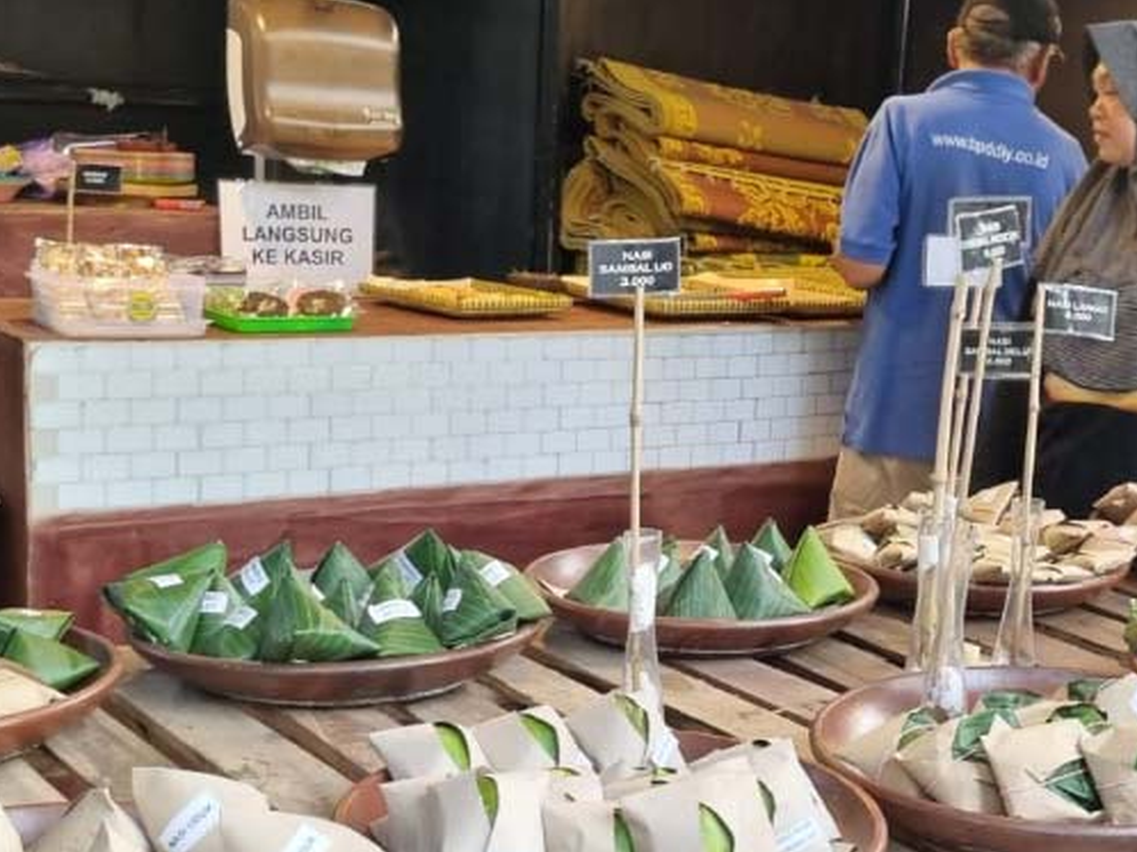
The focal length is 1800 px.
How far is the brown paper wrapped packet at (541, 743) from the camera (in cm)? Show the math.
Edges: (473, 727), (593, 772)
Real size: about 11.2 cm
Apparent size = sqrt((593 - 473)^2 + (772 - 727)^2) = 128 px
Distance = focal length * real size / apparent size = 1800 * 11.2 / 128 = 157.5 cm
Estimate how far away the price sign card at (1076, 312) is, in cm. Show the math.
Edges: (1045, 312), (1116, 312)
Real size: about 8.8 cm
Apparent size = 1116 - 1045 = 71 px
Distance = focal length * real size / apparent size = 1800 * 8.8 / 71 = 223.1 cm
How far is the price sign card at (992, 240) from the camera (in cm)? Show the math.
Edges: (949, 232), (1024, 232)
Real size: about 8.4 cm
Apparent size = 1024 - 949 = 75 px
Distance = focal length * real size / apparent size = 1800 * 8.4 / 75 = 201.6 cm
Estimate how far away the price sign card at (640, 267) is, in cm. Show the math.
Edges: (587, 268), (681, 264)
Real size: about 10.4 cm
Apparent size = sqrt((681 - 587)^2 + (268 - 264)^2) = 94 px
Distance = focal length * real size / apparent size = 1800 * 10.4 / 94 = 199.1 cm
